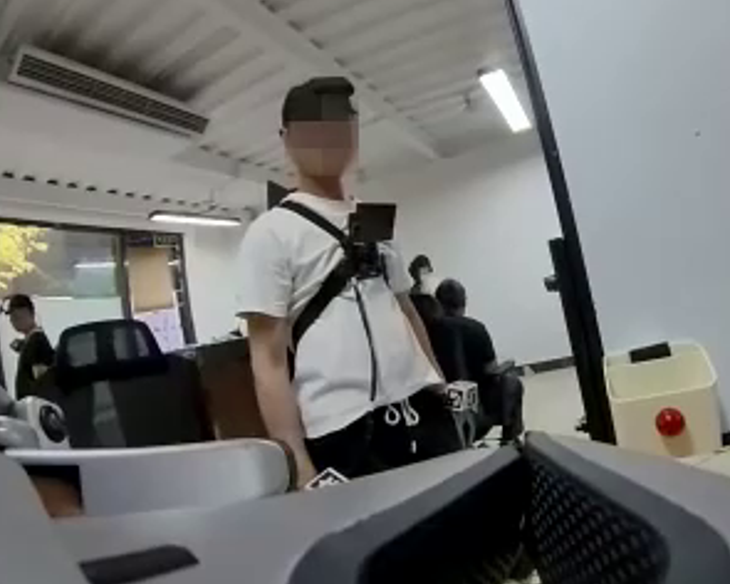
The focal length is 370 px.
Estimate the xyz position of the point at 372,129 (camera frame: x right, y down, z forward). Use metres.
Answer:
(-0.001, -1.518, 3.463)

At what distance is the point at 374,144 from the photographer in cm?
375.0

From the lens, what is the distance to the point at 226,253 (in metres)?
4.551

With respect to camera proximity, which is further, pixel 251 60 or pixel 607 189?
pixel 251 60

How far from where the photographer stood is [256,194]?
4.422 metres

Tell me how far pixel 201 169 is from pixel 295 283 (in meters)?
3.307

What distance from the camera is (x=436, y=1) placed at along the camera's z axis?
2.034 metres

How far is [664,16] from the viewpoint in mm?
316

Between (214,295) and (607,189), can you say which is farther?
(214,295)

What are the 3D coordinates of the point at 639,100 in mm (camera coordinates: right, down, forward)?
(341, -255, 355)

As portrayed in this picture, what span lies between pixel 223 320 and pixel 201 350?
2.968 metres

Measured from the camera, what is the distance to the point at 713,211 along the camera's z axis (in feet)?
1.032

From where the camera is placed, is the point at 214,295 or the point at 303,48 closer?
the point at 303,48

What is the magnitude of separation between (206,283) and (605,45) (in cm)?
477.7

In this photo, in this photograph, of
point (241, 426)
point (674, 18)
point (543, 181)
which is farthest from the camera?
point (543, 181)

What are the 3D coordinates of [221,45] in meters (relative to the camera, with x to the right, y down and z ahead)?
(-1.076, -1.552, 2.328)

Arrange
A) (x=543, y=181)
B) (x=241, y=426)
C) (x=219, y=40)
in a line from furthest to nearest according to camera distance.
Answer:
(x=543, y=181)
(x=219, y=40)
(x=241, y=426)

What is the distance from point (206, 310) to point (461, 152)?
3382 millimetres

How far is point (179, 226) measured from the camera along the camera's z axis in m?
4.686

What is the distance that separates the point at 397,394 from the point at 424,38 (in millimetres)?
2592

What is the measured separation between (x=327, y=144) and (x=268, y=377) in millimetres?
521

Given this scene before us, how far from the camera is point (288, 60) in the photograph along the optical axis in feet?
7.815

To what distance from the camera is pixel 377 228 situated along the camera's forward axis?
2.923 ft
